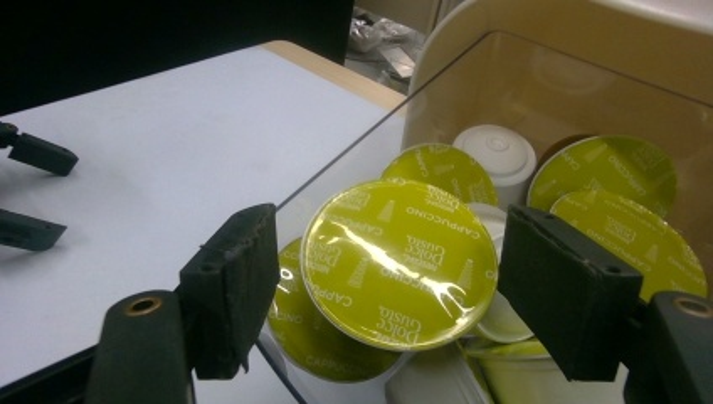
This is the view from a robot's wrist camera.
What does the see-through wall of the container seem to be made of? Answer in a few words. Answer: Clear plastic
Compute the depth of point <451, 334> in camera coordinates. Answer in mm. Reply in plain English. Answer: Seen from the camera, point <451, 334> lies at a depth of 81 mm.
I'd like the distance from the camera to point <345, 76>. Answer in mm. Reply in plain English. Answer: Seen from the camera, point <345, 76> lies at a depth of 523 mm.
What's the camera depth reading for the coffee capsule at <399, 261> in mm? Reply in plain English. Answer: The coffee capsule at <399, 261> sits 86 mm from the camera.
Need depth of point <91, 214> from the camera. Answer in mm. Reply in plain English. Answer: The camera depth at point <91, 214> is 289 mm.
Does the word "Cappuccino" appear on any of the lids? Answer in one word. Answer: Yes
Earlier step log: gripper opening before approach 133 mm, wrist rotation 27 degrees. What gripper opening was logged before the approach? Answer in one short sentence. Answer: The gripper opening was logged as 133 mm.
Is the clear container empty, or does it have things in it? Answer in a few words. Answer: Filled with capsules
